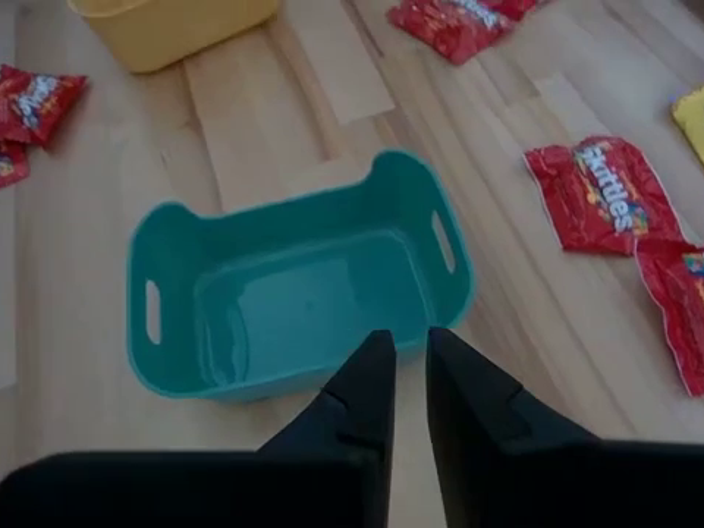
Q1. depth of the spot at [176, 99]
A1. ~0.360 meters

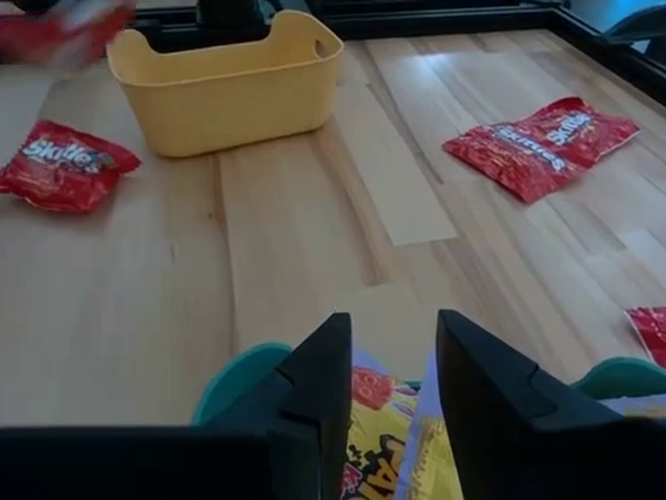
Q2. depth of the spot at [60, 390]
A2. ~0.195 meters

